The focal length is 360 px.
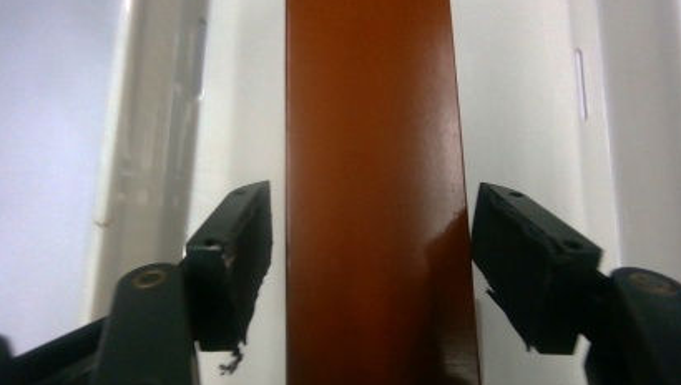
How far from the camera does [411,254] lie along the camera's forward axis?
0.302 ft

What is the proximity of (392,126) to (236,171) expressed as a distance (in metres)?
0.075

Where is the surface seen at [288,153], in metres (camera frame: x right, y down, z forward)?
(-0.012, -0.009, 0.085)

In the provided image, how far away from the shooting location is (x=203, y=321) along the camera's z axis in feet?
0.230

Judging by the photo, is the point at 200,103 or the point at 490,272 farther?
the point at 200,103

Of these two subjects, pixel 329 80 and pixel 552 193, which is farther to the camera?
pixel 552 193

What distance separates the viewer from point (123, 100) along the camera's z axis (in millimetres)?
110

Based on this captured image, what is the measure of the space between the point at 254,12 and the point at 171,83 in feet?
0.162

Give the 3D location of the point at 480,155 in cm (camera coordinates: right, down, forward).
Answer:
(6.2, -1.6, 16.0)

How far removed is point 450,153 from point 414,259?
29 mm

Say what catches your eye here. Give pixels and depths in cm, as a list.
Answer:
- brown Oreo box (371, 199): 9.3 cm
- white tray (236, 93): 15.0 cm

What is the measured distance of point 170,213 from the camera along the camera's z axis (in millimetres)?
138

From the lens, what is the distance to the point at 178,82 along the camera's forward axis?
5.61 inches

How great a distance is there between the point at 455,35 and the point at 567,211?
94 millimetres

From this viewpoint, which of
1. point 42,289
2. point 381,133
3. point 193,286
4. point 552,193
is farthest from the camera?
point 552,193

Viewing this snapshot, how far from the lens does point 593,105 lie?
0.166 m

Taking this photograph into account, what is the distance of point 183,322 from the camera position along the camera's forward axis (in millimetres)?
53

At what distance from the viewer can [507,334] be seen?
0.148m
